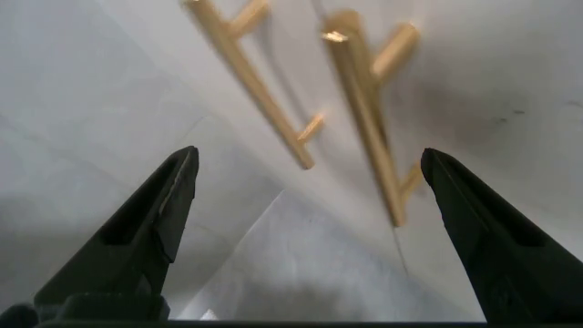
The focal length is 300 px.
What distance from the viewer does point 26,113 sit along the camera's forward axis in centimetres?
43.2
